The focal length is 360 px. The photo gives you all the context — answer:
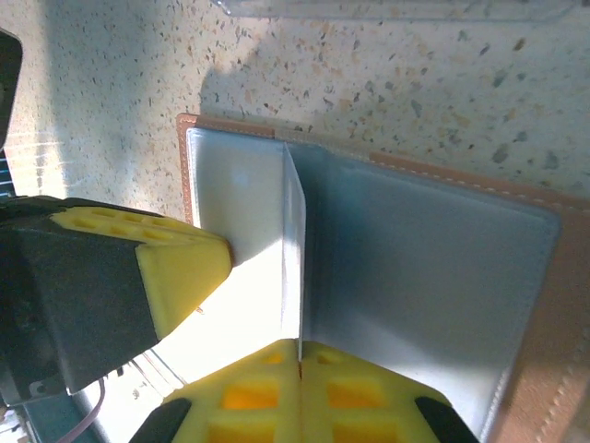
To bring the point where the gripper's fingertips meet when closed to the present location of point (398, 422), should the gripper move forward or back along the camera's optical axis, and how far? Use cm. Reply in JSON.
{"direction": "back", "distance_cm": 3.6}

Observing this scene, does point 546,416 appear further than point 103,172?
No

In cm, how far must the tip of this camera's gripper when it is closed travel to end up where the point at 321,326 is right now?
4.1

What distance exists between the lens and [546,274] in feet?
0.254

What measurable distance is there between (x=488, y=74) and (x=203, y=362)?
0.695ft

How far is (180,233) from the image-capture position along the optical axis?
140mm

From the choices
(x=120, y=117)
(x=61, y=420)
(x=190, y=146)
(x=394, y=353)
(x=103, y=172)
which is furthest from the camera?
(x=61, y=420)

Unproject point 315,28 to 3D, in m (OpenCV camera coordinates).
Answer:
(0.006, -0.058, 0.106)

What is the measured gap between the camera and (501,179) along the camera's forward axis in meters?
0.083

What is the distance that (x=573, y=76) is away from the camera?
0.227 feet

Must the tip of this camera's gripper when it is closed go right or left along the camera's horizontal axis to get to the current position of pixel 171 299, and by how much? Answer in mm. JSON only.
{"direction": "left", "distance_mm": 44}

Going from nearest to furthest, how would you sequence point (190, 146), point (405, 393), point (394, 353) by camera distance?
point (405, 393), point (394, 353), point (190, 146)

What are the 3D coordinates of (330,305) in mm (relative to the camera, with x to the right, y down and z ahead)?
(12, 28, 126)

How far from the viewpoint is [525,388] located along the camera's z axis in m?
0.086

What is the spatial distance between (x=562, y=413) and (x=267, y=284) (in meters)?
0.101

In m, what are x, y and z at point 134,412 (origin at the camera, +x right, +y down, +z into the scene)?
(-0.174, 0.200, 0.382)

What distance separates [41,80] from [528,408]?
38.4 centimetres

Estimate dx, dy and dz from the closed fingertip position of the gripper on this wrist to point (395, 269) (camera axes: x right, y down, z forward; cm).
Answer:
(2.7, -2.2, 1.1)

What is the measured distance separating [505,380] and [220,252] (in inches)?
4.00

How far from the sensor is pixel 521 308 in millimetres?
83

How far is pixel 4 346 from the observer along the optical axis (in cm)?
11.5

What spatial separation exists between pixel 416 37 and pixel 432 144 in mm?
26

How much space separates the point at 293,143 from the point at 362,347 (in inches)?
2.86

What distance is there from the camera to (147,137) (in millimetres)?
197

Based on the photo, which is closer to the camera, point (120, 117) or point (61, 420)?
point (120, 117)

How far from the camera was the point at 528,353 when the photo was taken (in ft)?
0.274

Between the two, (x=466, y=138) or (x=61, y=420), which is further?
(x=61, y=420)
